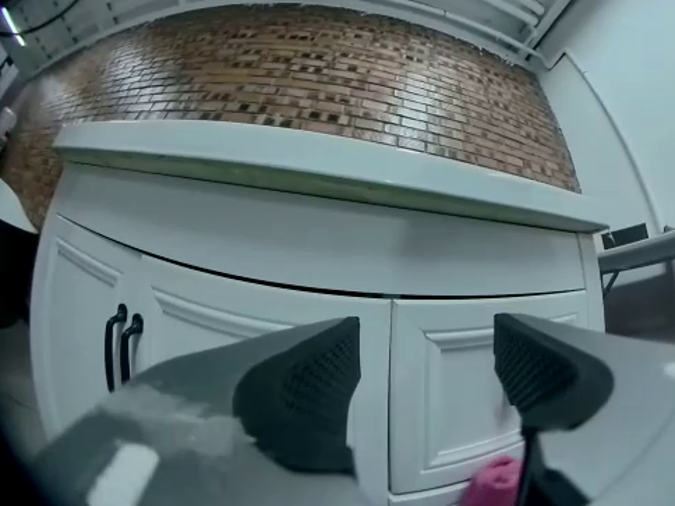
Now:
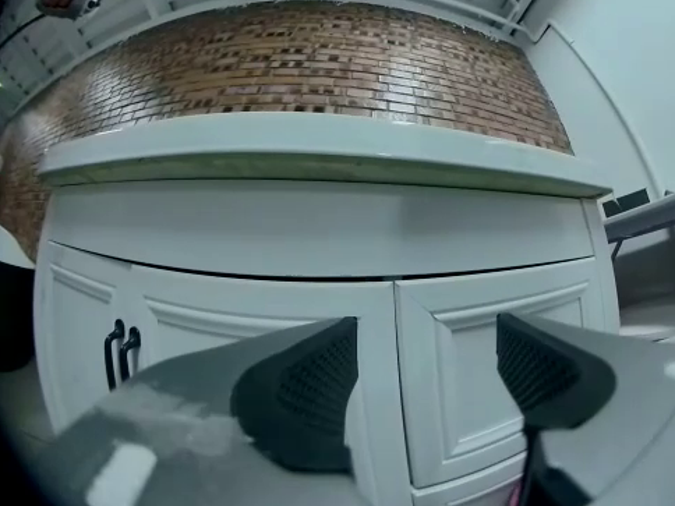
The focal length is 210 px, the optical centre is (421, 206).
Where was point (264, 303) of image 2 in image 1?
[269, 307]
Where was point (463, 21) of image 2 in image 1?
[481, 43]
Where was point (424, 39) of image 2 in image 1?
[442, 58]
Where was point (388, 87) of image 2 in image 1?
[402, 102]
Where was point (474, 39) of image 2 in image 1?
[490, 62]
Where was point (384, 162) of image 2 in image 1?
[394, 188]
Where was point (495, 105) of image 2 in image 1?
[505, 128]
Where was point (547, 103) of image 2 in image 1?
[556, 130]
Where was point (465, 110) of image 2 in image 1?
[474, 132]
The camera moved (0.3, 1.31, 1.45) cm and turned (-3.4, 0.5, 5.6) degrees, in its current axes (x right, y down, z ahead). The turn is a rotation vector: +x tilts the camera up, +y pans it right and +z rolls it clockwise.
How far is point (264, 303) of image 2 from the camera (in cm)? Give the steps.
Match in image 1: (269, 307)
Lens distortion: too large to triangulate
Depth by eye ≈ 14.0 cm
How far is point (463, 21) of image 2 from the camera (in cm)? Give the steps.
Match in image 1: (481, 43)
Lens distortion: too large to triangulate
Depth by eye ≈ 136.1 cm
